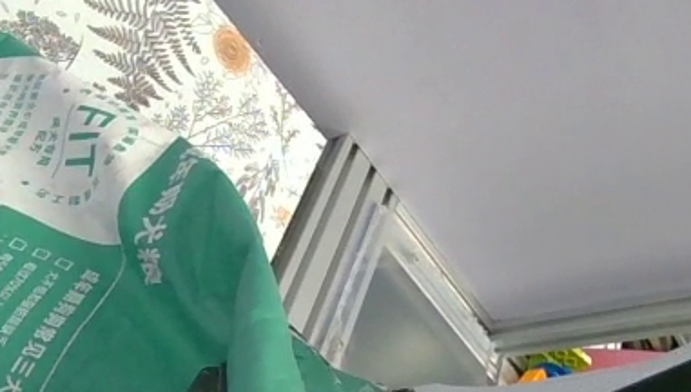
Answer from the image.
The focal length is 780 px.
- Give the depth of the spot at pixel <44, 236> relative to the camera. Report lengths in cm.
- Roughly 17.0 cm.
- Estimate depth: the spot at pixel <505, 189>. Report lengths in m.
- Roughly 0.745 m.
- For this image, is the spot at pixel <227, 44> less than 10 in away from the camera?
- No.
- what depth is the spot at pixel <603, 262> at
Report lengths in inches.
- Roughly 30.5 in.
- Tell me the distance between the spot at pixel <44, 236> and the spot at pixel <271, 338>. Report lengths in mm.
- Roughly 75 mm.
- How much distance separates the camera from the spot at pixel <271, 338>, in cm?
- Roughly 12.2 cm.
